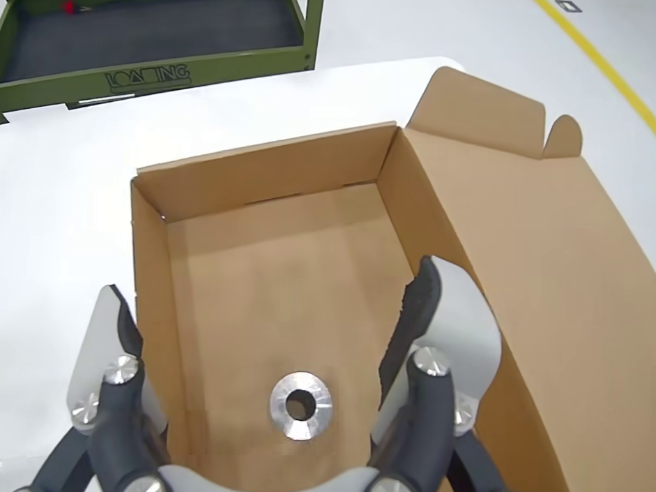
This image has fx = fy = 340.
direction to move the silver flanged metal disc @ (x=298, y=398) to reach the green metal cart, left or right: left
If the robot picked up the brown box @ (x=277, y=260), it would carry it to the green metal cart by moving it to the left in the frame.
Compared with the silver flanged metal disc, the green metal cart is, in distance from the camera, farther.
With the brown box @ (x=277, y=260) as reference, camera depth of the green metal cart: farther.
Considering only the image's vertical axis, the way the green metal cart lies from the brown box @ (x=277, y=260) is up.
Along the image's vertical axis, the brown box @ (x=277, y=260) is displaced from the silver flanged metal disc in this direction: up.
